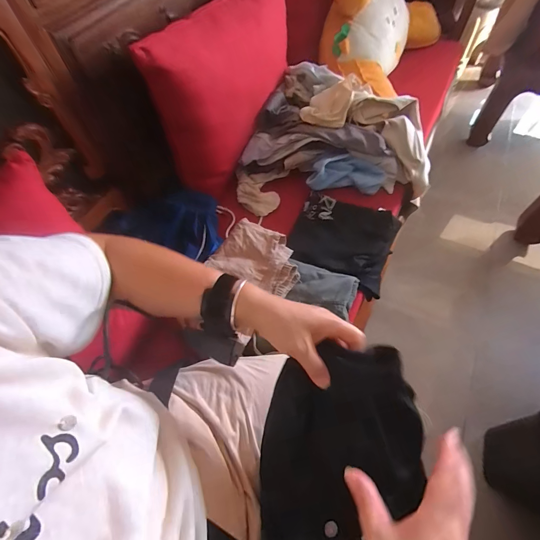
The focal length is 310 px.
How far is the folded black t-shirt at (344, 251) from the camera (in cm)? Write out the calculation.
Edges: (291, 228), (387, 257)
Real span: about 22.7 cm
Span in pixels = sqrt((387 - 291)^2 + (257 - 228)^2) = 100 px
Distance from the camera = focal length * real span / span in pixels = 310 * 22.7 / 100 = 70.4 cm
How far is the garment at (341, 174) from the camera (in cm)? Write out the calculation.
Edges: (311, 170), (385, 176)
Real span: about 18.2 cm
Span in pixels = sqrt((385 - 311)^2 + (176 - 170)^2) = 74 px
Distance from the camera = focal length * real span / span in pixels = 310 * 18.2 / 74 = 76.2 cm
